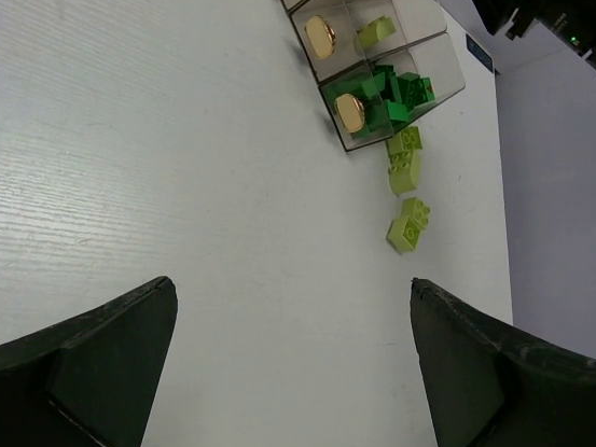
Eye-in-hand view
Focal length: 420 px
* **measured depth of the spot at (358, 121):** 0.434 m.
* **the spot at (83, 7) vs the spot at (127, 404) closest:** The spot at (127, 404).
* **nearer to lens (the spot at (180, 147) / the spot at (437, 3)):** The spot at (180, 147).
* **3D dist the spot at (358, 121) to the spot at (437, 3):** 0.254 m.
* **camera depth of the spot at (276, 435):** 0.359 m.
